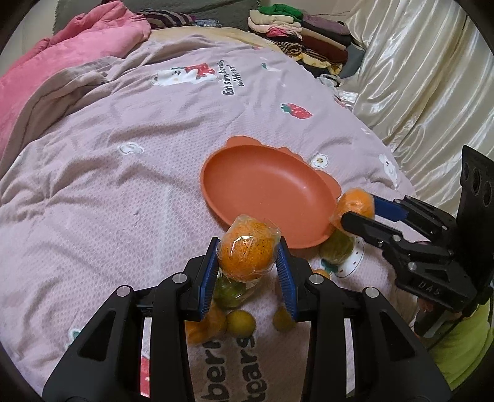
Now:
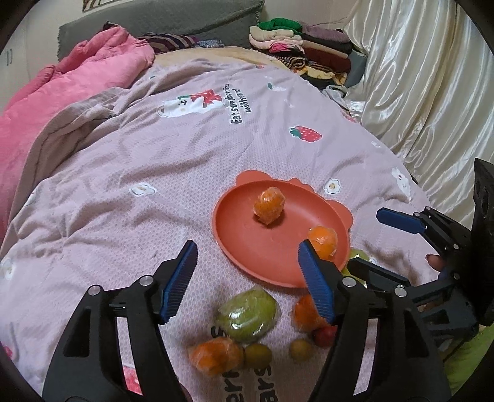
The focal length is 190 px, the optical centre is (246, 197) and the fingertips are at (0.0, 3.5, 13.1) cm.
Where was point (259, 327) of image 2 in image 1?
[243, 292]
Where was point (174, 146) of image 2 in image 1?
[165, 110]
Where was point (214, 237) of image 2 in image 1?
[199, 195]
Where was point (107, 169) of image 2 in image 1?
[96, 129]
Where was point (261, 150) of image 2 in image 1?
[251, 120]
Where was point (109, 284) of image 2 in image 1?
[89, 243]
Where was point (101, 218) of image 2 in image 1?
[86, 176]
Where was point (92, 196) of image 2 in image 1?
[80, 153]
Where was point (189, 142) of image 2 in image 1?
[181, 107]
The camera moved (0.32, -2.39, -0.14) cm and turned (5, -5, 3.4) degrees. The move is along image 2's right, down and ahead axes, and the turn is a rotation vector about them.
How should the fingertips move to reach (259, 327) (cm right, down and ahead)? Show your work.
Same point in image 1: (243, 292)
Lens distortion: too large to triangulate
Depth by eye ≈ 12.8 cm
Right of the camera ≈ 1.1 cm
Down from the camera ≈ 10.6 cm
Offset = (right, down, depth) − fingertips = (1.1, 10.6, 12.8) − (0.0, 3.5, 13.1) = (1.1, 7.1, -0.3) cm
Between the fingers? no
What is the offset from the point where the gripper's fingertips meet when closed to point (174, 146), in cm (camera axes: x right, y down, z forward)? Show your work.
Same point in image 1: (165, 110)
Lens distortion: too large to triangulate
Depth by eye ≈ 26.6 cm
Right of the camera ≈ -11.0 cm
Down from the camera ≈ -7.7 cm
Offset = (right, down, depth) − fingertips = (-11.0, -7.7, 26.6) − (0.0, 3.5, 13.1) = (-11.0, -11.2, 13.5) cm
Between the fingers? no
